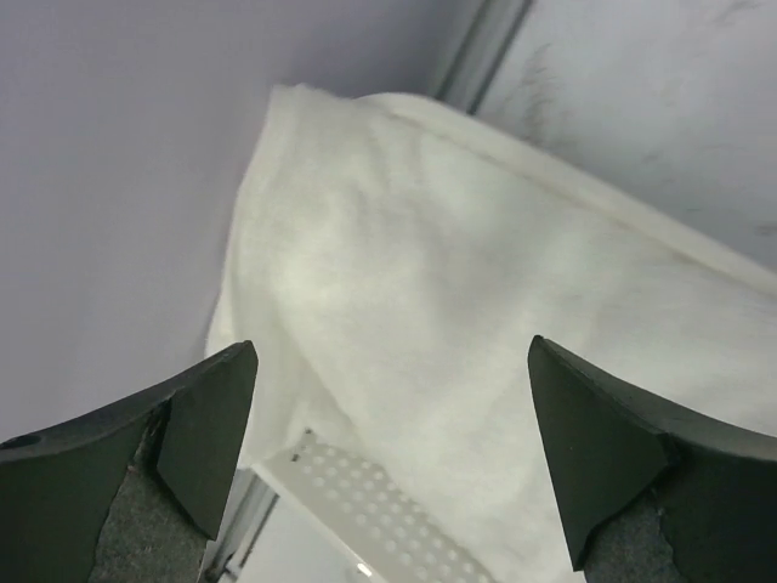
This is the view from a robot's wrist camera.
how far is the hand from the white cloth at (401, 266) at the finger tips 4.3 inches
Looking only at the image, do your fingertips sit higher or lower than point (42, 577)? higher
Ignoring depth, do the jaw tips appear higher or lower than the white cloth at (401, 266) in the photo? lower
